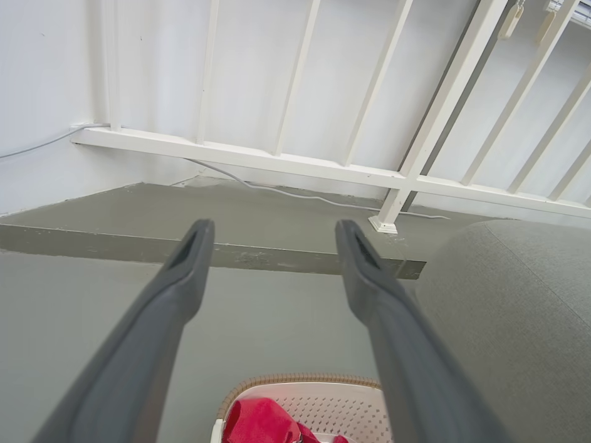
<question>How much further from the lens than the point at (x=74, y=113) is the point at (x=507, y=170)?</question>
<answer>0.527 metres.</answer>
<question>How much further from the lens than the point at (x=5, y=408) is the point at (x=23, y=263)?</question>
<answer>0.198 metres.</answer>
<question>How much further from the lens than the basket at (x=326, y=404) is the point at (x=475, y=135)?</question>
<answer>0.586 metres.</answer>
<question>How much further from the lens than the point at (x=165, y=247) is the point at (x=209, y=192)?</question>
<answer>0.208 metres.</answer>
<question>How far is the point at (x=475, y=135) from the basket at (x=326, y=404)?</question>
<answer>0.991 metres.</answer>
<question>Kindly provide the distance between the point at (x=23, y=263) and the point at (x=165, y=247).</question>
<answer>0.302 metres.</answer>
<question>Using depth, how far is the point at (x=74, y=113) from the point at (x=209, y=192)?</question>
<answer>0.395 metres.</answer>
